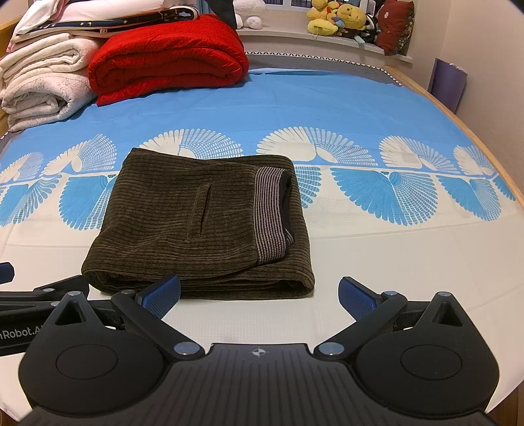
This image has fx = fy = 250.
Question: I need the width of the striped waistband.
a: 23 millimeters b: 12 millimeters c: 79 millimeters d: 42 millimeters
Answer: d

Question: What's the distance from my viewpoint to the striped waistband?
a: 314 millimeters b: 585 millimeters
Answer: a

